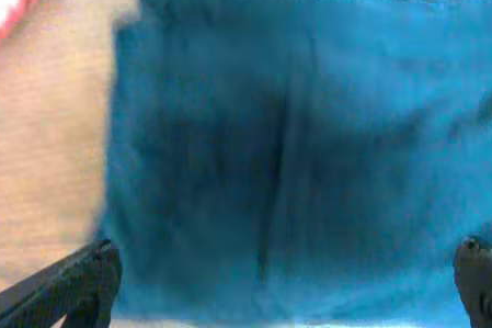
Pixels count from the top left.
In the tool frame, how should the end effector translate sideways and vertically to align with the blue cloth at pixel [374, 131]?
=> Right by 5.9 centimeters, then down by 3.5 centimeters.
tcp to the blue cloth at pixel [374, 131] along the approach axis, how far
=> 14.7 centimeters.
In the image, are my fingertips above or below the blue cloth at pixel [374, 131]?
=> Below.
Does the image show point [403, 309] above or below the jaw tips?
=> Below.
